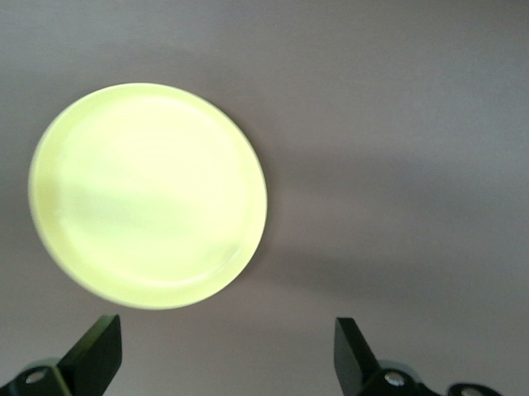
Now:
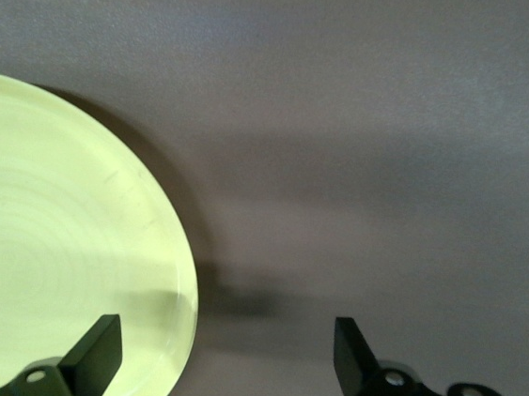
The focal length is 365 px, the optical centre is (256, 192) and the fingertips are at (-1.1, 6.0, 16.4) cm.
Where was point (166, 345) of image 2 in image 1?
[225, 265]
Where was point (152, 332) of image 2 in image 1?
[220, 257]
